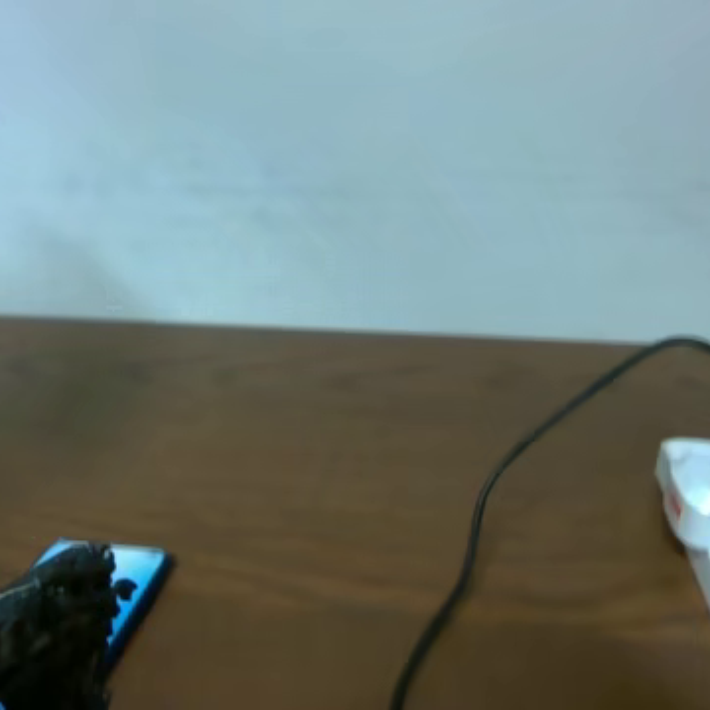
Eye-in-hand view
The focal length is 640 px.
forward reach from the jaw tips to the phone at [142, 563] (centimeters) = 19.7
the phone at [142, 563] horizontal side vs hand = left
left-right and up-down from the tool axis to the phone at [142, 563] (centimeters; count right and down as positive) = -14.4, 17.9
